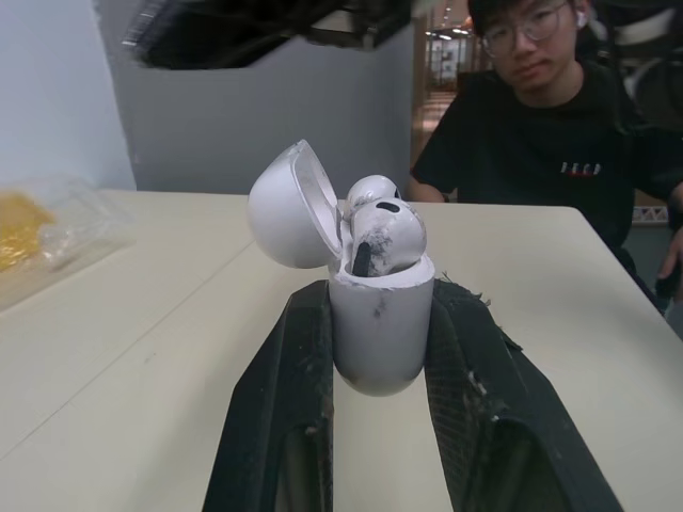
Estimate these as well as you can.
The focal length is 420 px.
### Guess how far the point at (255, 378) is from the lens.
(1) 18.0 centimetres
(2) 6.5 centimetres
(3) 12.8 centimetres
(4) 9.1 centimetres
2

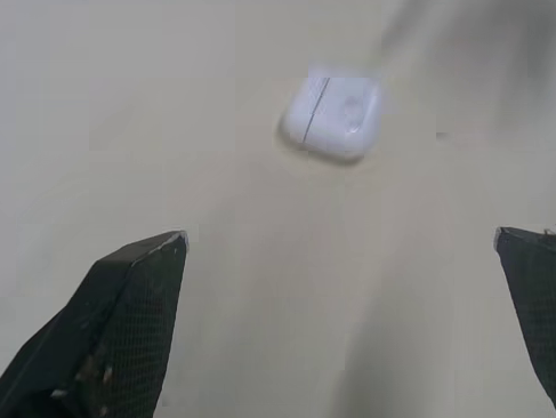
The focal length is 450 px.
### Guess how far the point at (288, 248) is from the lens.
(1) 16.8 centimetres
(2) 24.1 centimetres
1

